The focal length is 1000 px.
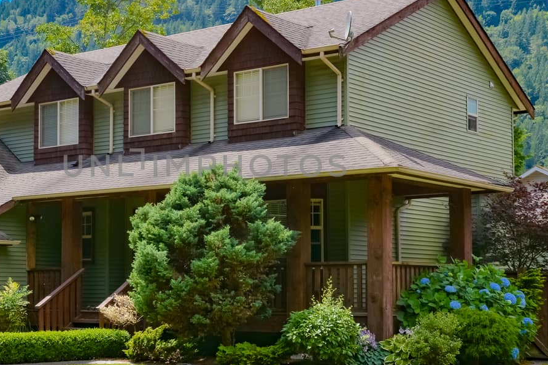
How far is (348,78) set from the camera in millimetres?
22854

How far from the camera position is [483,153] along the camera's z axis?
2822 cm

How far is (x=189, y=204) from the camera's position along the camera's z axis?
19.7 metres

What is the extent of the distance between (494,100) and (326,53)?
27.6 ft

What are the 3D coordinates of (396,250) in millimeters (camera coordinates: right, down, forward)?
(2980, 1657, 24765)

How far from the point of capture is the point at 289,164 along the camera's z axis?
2081 centimetres

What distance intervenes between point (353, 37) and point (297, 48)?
1.28 meters

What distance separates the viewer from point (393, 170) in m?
19.2

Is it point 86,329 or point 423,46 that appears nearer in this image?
point 86,329

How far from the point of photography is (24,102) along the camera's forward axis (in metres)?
28.3

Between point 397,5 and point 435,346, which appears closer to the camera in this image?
point 435,346

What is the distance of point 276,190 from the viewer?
932 inches

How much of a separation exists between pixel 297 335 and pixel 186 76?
28.2 ft

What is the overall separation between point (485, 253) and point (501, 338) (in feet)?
24.4

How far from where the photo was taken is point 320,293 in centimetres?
2053

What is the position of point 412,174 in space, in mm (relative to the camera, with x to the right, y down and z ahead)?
(2708, -159, 19900)

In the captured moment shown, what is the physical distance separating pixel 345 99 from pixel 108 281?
27.1 ft

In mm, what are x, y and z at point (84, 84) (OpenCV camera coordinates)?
(-5131, -2643, 26859)

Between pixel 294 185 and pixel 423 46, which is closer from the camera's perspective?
pixel 294 185

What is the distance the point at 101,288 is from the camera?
2643cm

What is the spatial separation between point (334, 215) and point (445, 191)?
102 inches
